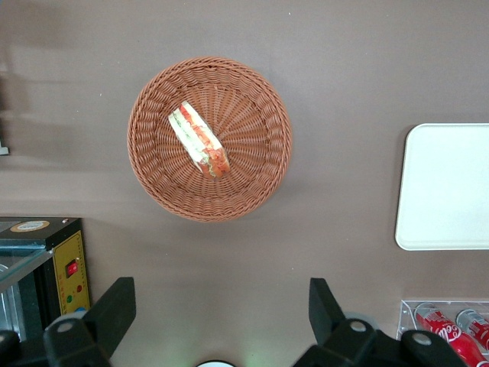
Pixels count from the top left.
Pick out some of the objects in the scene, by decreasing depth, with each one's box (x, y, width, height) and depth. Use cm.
- clear plastic container: [397, 300, 92, 58], 66.6 cm
- red soda can: [414, 303, 75, 64], 61.5 cm
- white tray: [396, 123, 93, 127], 61.3 cm
- brown wicker basket: [128, 57, 164, 165], 55.4 cm
- black and yellow machine: [0, 217, 90, 123], 49.6 cm
- wrapped sandwich: [168, 101, 62, 79], 45.7 cm

